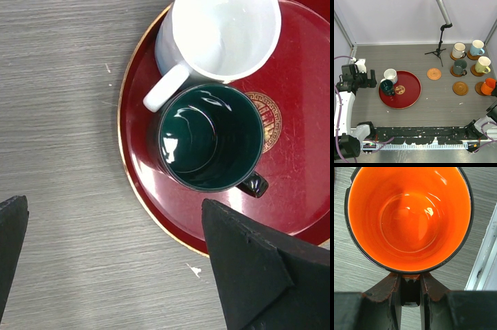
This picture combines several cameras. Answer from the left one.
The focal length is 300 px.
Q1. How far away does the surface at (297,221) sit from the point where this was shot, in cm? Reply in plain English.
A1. In camera coordinates, the surface at (297,221) has a depth of 37.0 centimeters.

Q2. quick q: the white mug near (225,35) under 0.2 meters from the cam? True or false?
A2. False

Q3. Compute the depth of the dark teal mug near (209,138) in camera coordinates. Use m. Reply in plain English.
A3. The z-distance from the camera to the dark teal mug near (209,138) is 0.327 meters.

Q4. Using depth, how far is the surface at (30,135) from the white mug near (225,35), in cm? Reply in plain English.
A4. As the crow flies, the surface at (30,135) to the white mug near (225,35) is 22.6 centimeters.

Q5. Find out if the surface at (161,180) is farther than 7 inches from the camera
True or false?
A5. True

